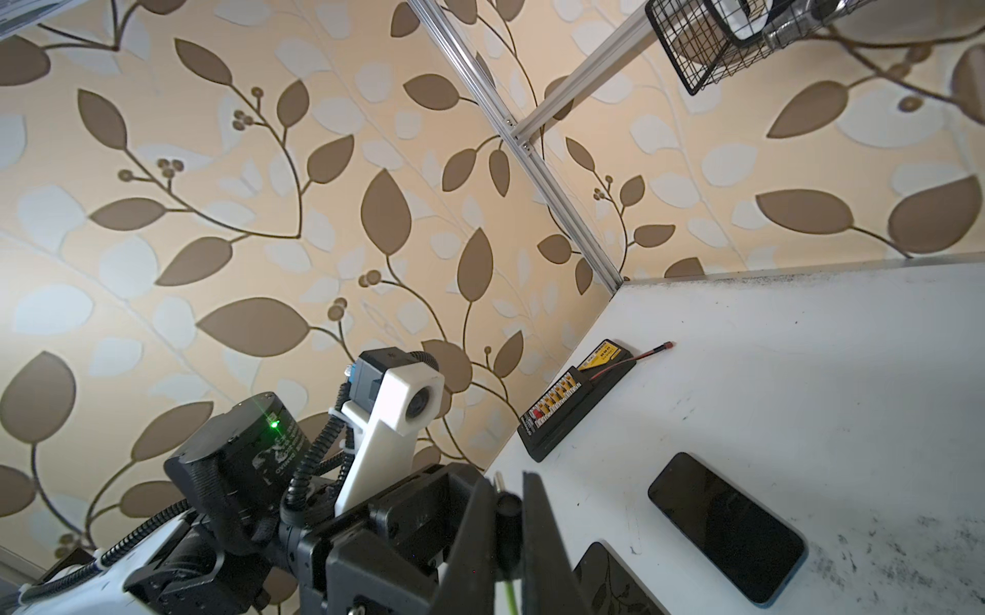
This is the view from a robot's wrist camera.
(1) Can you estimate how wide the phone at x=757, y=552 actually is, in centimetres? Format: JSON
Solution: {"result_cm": 7.1}
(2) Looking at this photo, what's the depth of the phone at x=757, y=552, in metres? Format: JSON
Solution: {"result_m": 0.327}
